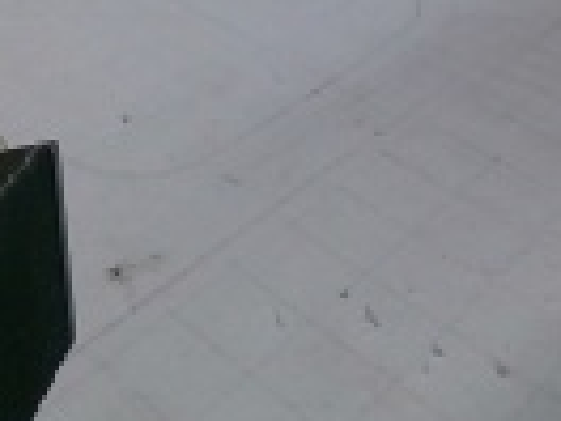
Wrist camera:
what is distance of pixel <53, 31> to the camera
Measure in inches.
11.6
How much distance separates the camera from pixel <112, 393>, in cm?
19.5
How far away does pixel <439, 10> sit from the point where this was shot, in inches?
12.4
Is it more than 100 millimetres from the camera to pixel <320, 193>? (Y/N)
Y.
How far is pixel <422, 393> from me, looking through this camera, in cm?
19.7
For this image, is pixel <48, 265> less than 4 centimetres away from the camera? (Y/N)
N.
